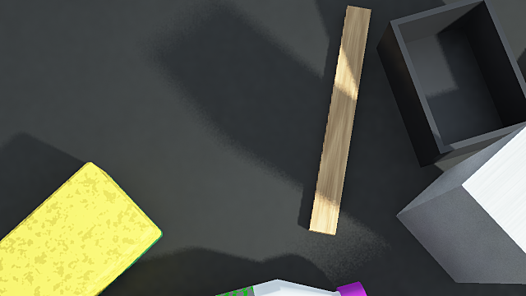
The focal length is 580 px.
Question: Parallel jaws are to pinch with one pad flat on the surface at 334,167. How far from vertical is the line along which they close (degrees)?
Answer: 0

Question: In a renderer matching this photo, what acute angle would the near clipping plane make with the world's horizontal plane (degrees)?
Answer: 13

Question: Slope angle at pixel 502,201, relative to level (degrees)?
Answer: 0

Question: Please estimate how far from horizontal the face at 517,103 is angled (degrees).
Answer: 90

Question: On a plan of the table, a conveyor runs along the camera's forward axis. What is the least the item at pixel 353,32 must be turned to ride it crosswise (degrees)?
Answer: 79

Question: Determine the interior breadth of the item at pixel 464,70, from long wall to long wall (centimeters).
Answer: 5.7

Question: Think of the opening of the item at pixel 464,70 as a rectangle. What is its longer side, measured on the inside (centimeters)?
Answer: 7.9

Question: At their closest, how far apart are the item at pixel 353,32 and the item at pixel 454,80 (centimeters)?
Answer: 0.8

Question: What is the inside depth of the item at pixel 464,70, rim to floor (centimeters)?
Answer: 3.9

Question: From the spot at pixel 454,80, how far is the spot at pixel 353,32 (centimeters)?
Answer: 7.4

